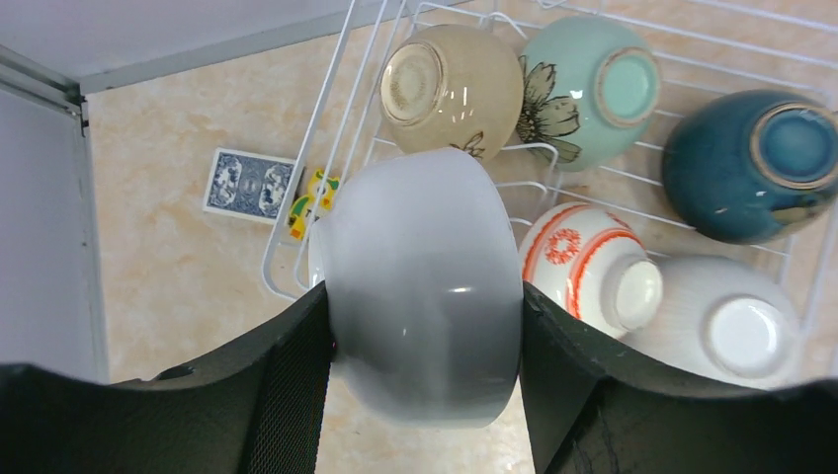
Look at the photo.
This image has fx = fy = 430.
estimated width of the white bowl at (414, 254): 0.058 m
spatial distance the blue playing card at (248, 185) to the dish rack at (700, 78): 0.434 m
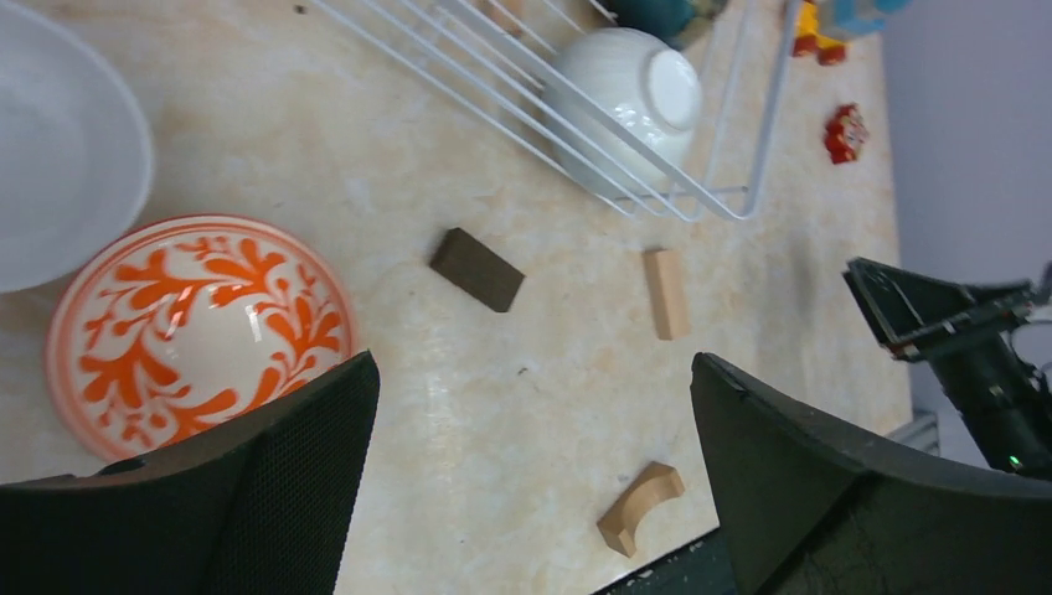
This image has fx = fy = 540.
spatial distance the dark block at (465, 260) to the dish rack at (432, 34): 0.153 m
